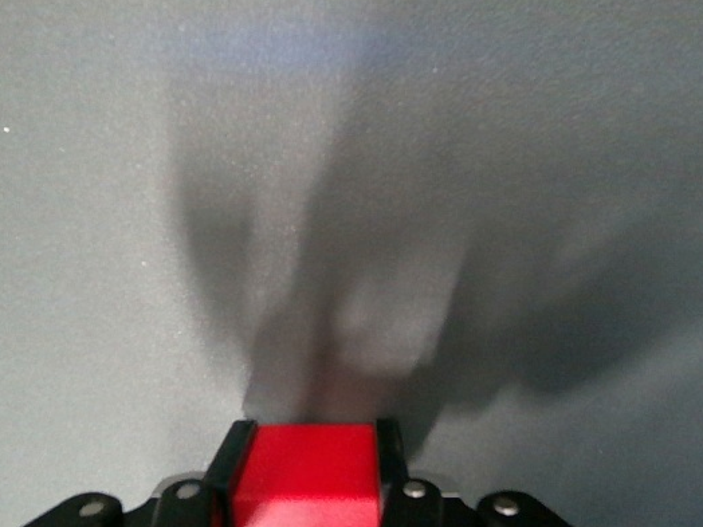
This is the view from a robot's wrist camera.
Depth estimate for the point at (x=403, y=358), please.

It's about 13.8 centimetres away.

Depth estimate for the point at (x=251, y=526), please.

It's about 11.6 centimetres away.

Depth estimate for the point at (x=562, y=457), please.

It's about 14.9 centimetres away.

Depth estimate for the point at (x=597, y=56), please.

It's about 10.4 centimetres away.

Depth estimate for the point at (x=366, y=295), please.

It's about 13.1 centimetres away.

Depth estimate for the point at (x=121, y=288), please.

It's about 13.5 centimetres away.

